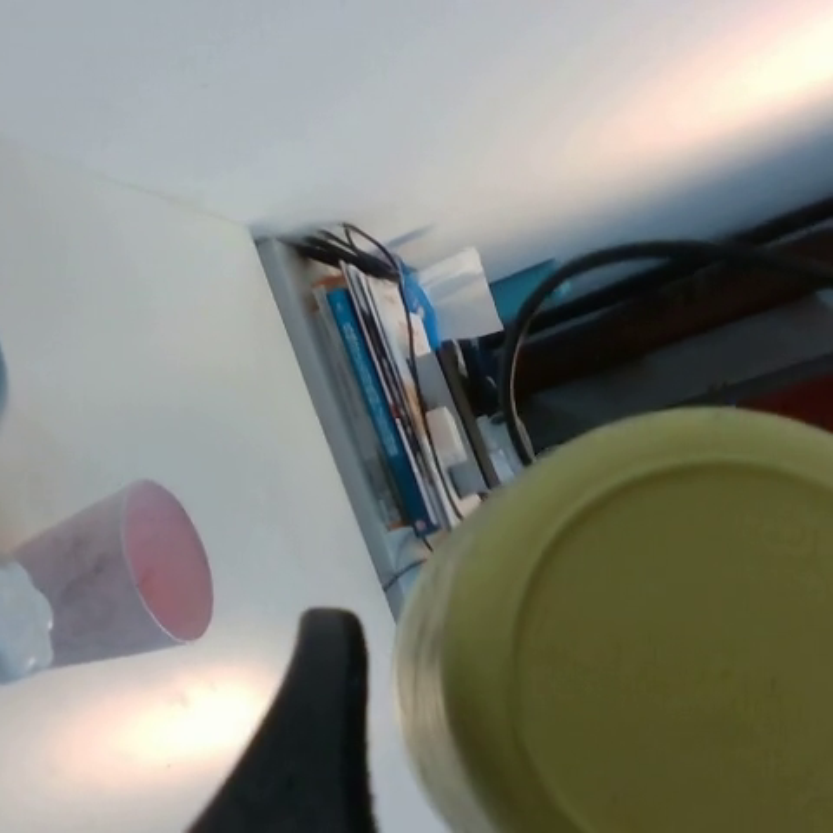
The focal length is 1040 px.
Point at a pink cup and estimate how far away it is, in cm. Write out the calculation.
Position in the image: (122, 571)
Endpoints: (93, 505), (144, 650)
Size in the image = √((144 − 93)² + (650 − 505)²) = 154 px
Real size ≈ 7.4 cm
Distance = focal length × real size / size in the image = 1040 × 7.4 / 154 = 50.0 cm
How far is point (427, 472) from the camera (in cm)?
144.6
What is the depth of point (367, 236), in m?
1.507
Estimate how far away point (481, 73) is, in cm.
103.5
